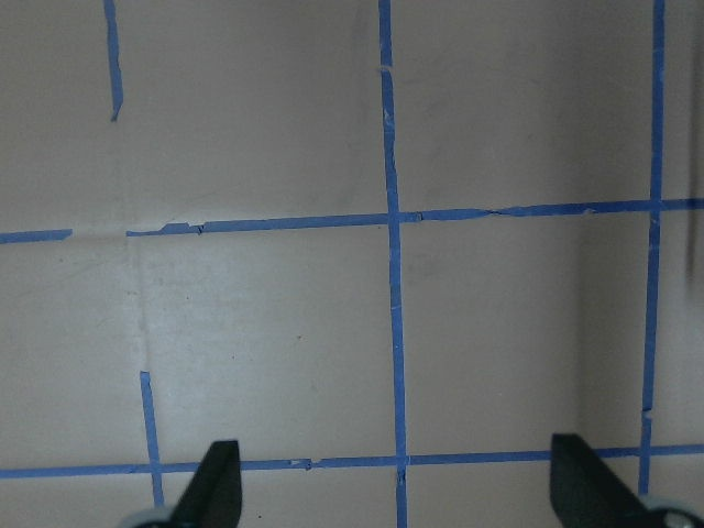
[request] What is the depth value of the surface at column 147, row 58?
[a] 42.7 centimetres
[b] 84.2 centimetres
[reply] [a]
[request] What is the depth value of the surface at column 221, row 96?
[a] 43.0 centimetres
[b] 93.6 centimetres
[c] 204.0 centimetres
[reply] [a]
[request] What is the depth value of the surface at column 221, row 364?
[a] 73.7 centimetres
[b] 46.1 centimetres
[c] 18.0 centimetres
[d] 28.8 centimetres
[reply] [b]
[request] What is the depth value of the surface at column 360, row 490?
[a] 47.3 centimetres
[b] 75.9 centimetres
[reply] [a]
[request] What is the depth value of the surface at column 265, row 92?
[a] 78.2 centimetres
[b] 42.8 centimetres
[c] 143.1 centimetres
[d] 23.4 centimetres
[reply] [b]
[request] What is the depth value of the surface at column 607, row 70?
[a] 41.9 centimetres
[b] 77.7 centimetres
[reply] [a]
